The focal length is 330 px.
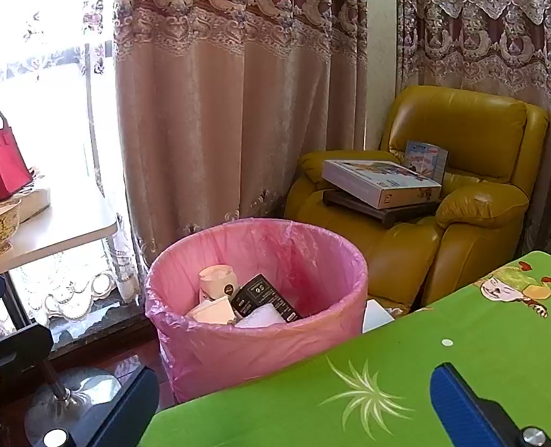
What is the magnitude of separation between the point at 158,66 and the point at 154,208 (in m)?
0.51

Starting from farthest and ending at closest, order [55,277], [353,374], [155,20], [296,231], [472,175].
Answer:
[472,175] > [55,277] > [155,20] > [296,231] > [353,374]

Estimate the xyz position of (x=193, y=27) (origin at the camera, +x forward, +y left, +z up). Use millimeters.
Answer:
(1011, 298, 715)

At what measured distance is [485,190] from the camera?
92.0 cm

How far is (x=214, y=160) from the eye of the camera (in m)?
1.25

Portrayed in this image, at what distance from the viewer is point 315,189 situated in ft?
4.39

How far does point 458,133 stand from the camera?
52.25 inches

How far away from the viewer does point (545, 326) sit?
25.6 cm

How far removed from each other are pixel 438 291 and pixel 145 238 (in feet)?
3.28

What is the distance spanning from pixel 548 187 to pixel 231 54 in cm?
155.1

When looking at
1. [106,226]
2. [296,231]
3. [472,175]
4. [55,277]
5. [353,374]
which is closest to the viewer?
[353,374]

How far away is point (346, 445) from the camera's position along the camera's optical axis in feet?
0.58

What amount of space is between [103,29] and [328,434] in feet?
4.44

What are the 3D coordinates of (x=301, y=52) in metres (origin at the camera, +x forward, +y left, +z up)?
(1.381, -0.107, 0.799)

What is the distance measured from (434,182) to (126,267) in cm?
129.7

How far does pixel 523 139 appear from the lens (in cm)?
112.6

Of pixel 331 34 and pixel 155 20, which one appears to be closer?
pixel 155 20

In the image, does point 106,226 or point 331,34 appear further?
point 331,34

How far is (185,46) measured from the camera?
0.99 m

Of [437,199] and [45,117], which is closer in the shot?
[45,117]

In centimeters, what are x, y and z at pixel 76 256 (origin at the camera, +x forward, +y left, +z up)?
(117.7, 82.1, -10.6)

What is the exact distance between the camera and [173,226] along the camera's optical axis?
1.21 meters

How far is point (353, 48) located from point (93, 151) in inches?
49.47
